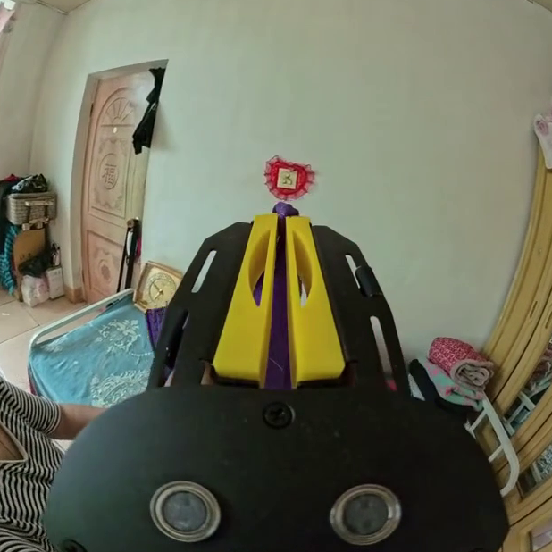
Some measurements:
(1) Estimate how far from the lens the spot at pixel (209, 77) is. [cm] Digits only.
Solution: 161
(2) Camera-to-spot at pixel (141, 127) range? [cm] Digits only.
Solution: 186
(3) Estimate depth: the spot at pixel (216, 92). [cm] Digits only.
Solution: 164
